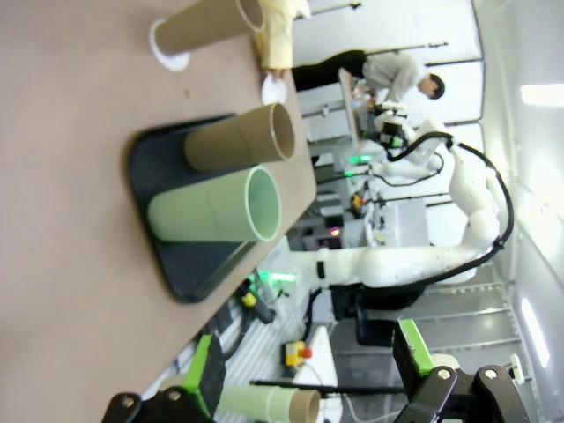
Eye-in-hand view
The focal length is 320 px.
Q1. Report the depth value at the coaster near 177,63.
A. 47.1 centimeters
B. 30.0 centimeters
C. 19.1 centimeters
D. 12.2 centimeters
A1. A

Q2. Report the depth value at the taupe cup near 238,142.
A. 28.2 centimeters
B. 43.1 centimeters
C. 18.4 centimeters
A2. B

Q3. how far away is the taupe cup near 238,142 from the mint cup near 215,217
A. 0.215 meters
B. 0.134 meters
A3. B

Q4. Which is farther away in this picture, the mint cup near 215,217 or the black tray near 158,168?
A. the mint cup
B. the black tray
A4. B

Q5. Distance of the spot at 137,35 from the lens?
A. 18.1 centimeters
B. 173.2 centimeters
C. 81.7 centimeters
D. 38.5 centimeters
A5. D

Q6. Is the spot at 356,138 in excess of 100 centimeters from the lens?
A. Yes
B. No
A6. A

